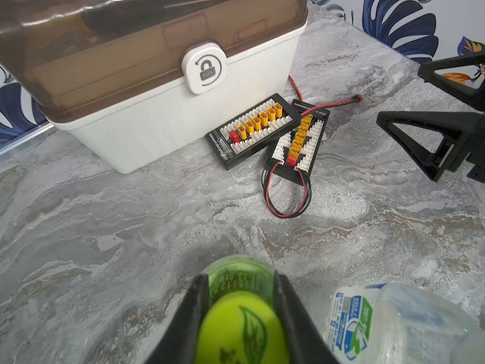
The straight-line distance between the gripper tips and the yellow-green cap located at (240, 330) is 0.03 m.
